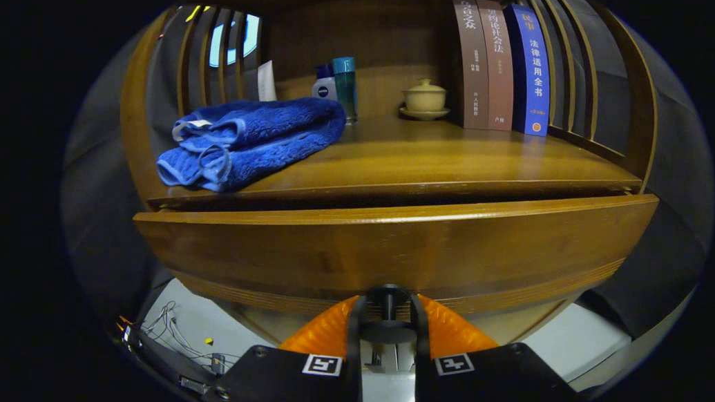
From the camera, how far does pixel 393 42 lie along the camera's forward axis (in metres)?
0.34

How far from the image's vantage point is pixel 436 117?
33.2 cm

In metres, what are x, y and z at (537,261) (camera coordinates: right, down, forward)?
(0.109, 0.043, 0.101)

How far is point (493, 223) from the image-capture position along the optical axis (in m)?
0.09

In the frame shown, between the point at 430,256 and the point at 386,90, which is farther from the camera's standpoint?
the point at 386,90

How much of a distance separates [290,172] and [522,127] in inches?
12.07

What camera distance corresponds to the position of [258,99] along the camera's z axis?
35.5 cm

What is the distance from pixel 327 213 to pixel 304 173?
6.6 cm

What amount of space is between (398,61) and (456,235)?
1.395 ft

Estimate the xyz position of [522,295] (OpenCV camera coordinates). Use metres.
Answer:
(0.113, 0.077, 0.113)

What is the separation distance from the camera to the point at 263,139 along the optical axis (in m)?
0.17

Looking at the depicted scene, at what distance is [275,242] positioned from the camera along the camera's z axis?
117mm

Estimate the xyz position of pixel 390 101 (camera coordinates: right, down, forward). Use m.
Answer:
(0.060, -0.230, 0.411)

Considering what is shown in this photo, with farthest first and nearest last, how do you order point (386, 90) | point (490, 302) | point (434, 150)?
point (386, 90)
point (434, 150)
point (490, 302)

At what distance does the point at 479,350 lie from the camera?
0.183ft

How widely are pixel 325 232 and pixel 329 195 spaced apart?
0.03 meters

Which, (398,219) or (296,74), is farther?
(296,74)

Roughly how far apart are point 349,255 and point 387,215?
1.29 inches

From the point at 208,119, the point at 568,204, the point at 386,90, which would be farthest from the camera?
the point at 386,90

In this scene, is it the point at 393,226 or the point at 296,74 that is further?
the point at 296,74

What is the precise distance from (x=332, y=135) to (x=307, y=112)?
4.5 cm

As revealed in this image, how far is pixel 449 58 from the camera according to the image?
334 mm

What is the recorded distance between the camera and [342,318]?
0.337 feet
